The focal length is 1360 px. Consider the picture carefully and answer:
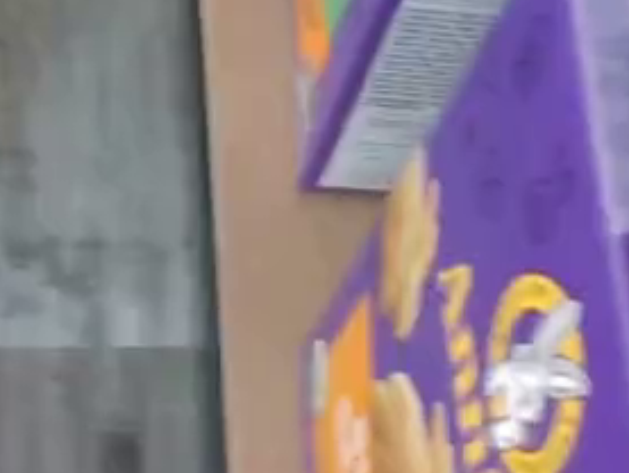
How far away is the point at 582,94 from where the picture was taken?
207mm

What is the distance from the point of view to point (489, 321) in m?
0.235

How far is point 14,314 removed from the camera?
454mm

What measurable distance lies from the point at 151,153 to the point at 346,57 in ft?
0.491

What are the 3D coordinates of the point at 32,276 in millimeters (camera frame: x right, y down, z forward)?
(-94, 13, 461)

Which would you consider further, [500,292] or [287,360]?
[287,360]

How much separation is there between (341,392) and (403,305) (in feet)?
0.182

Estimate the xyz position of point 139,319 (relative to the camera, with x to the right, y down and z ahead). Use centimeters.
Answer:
(-5.9, 2.8, 46.3)

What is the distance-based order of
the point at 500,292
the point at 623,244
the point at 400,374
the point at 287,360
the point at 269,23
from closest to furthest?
the point at 623,244 → the point at 500,292 → the point at 400,374 → the point at 287,360 → the point at 269,23

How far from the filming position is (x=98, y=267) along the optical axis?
46.8cm

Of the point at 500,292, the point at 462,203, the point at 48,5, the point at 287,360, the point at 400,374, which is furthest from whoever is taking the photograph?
the point at 48,5

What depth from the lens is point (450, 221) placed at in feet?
0.849

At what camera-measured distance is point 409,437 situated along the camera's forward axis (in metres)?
0.274

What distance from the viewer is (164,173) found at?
0.489 meters

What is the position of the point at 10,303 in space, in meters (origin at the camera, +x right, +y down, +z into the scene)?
(-0.100, 0.022, 0.455)

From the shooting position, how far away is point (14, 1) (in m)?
0.505

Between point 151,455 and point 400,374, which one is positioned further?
point 151,455

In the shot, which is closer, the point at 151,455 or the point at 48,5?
the point at 151,455

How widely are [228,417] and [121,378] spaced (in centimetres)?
7.6

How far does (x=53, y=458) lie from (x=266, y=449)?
88mm

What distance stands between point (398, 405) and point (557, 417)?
8.0 cm

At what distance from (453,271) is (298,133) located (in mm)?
178

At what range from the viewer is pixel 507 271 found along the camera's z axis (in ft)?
0.749
